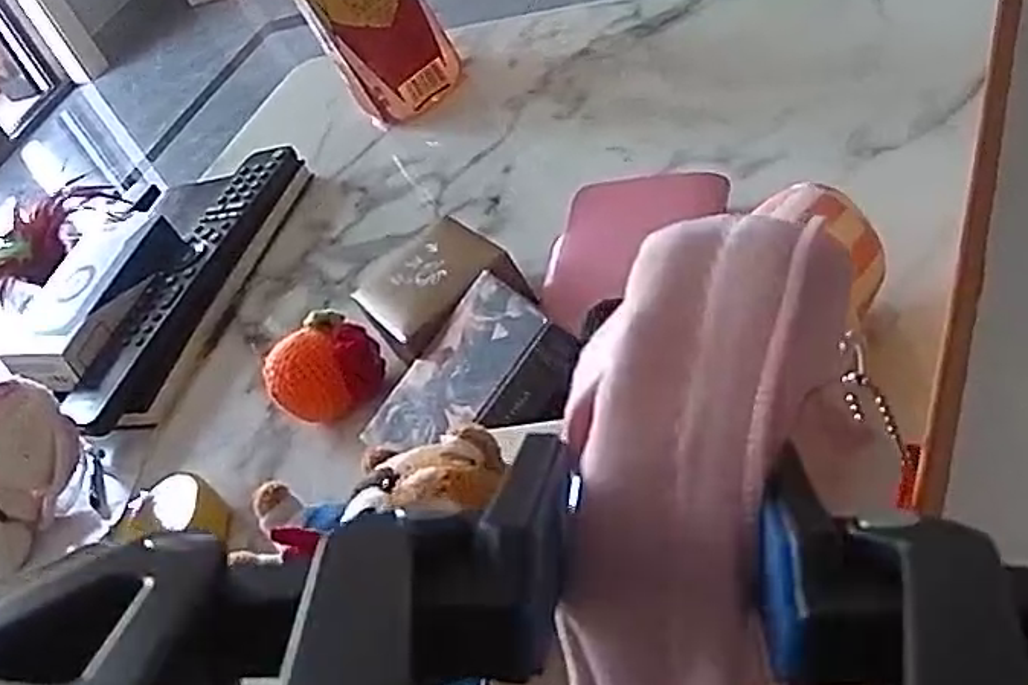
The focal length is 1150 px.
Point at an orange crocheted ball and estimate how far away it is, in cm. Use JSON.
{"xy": [321, 374], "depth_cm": 47.2}
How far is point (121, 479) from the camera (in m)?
0.52
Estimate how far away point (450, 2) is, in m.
1.91
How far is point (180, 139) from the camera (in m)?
1.97
